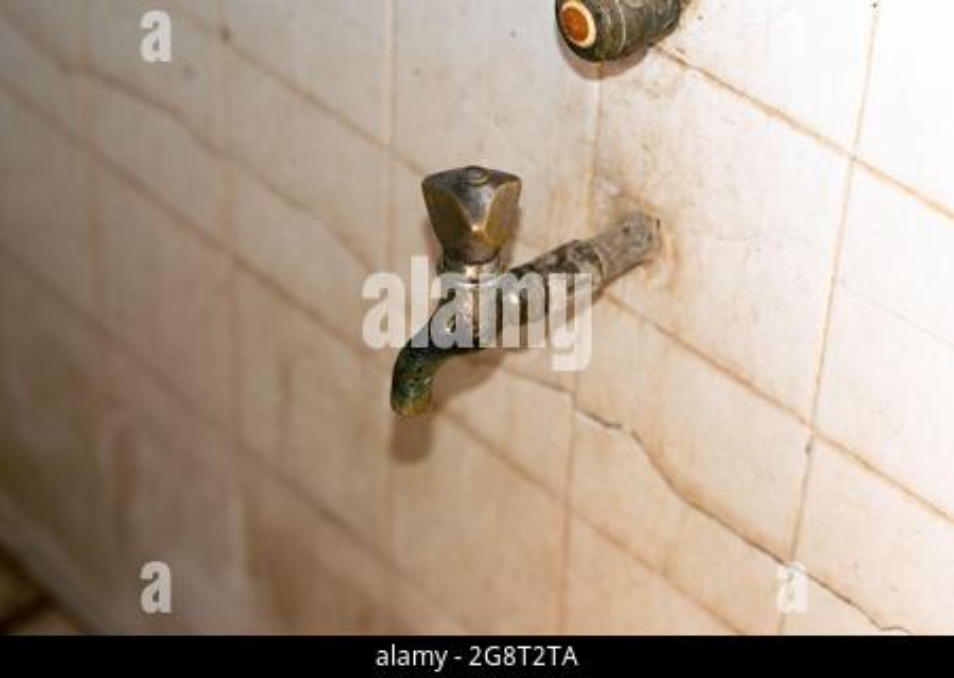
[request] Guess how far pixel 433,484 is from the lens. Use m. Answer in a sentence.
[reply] Along the camera's viewing axis, pixel 433,484 is 1.47 metres out.
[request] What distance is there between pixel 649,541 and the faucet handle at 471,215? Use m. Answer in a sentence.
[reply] The straight-line distance between pixel 649,541 and the faucet handle at 471,215 is 0.27 metres.
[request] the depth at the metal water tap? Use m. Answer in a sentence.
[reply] Seen from the camera, the metal water tap lies at a depth of 1.15 metres.
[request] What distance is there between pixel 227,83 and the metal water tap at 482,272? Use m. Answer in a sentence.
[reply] The vector from pixel 227,83 to the metal water tap at 482,272 has a length of 0.34 metres.
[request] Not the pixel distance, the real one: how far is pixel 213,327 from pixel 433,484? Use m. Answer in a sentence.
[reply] The distance from pixel 213,327 to pixel 433,484 is 0.20 metres.
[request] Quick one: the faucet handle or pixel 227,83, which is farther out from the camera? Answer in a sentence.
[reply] Looking at pixel 227,83 and the faucet handle, the one further back is pixel 227,83.
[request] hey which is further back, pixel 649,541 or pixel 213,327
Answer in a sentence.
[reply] In terms of distance to the camera, between pixel 649,541 and pixel 213,327 the larger belongs to pixel 213,327.
